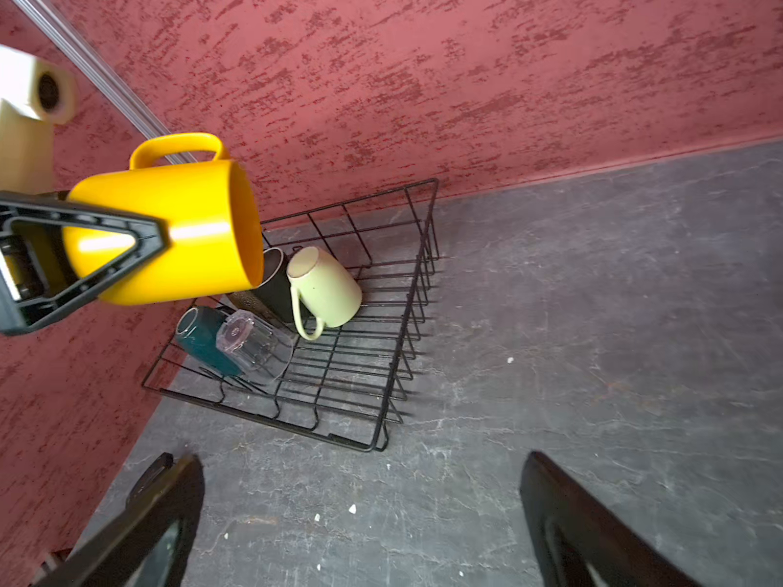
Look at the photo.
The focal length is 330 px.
**Question:** Is the black mug at 274,290 closer to the image's left edge than to its right edge?
a: yes
b: no
**Answer:** a

**Question:** Splitting the image down the middle and listing items per half, on which half's list, left or right, does the black mug at 274,290 not appear?
a: left
b: right
**Answer:** b

